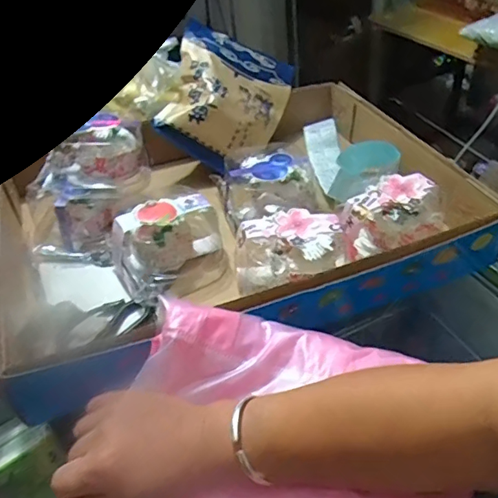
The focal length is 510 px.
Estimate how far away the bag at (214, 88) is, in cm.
76.4
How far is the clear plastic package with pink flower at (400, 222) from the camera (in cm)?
61.7
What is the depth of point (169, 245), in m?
0.554
